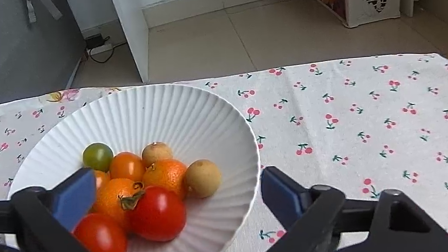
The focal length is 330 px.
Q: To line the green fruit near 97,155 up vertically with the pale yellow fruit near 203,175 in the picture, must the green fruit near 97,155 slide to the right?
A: Yes
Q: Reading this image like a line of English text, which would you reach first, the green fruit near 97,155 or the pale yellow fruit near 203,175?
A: The green fruit
